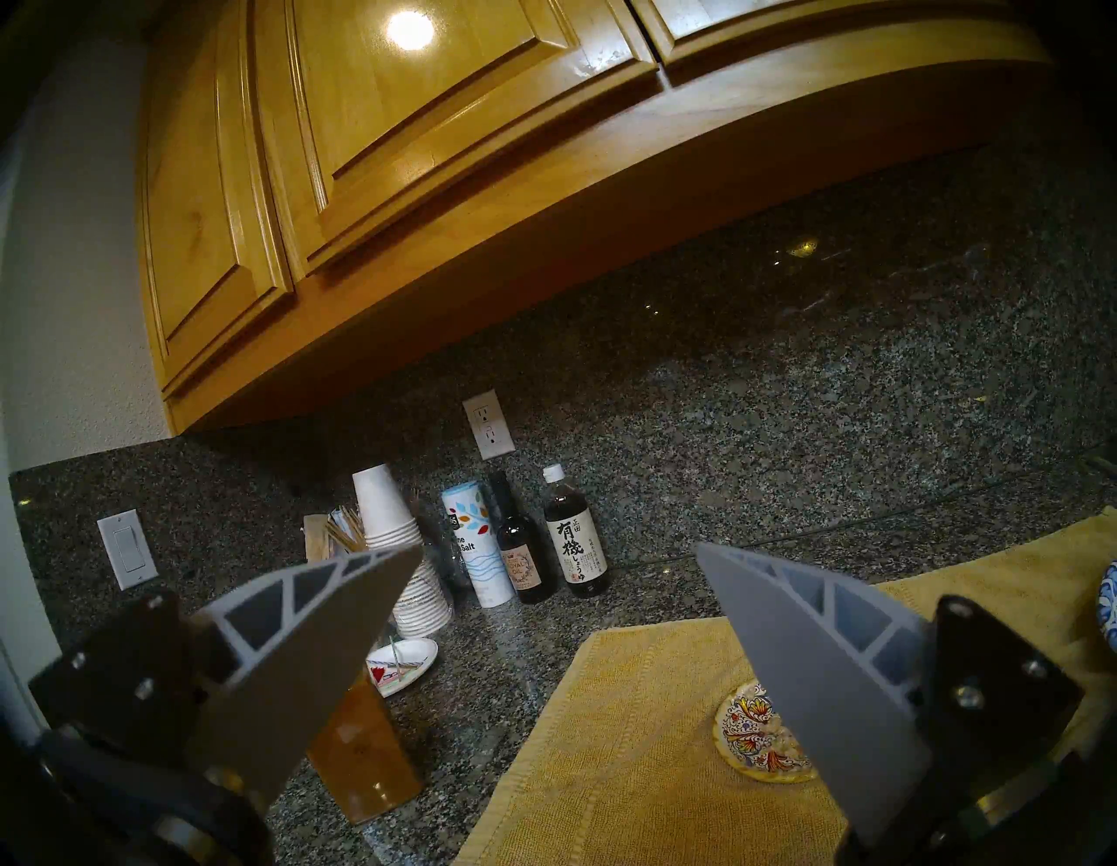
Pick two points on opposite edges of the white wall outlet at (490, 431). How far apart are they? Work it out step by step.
Actual size ≈ 11.1 cm
Endpoints: (477, 395), (499, 454)
Size in pixels = sqrt((499 - 477)^2 + (454 - 395)^2) = 63 px
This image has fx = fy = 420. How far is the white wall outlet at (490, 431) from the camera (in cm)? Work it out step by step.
Depth = focal length * actual size / size in pixels = 420 * 11.1 / 63 = 74.0 cm
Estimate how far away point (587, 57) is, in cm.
30.4
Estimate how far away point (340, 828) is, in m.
0.296
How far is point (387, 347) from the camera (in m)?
0.623
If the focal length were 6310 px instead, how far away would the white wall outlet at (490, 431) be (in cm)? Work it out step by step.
Depth = focal length * actual size / size in pixels = 6310 * 11.1 / 63 = 1111.8 cm
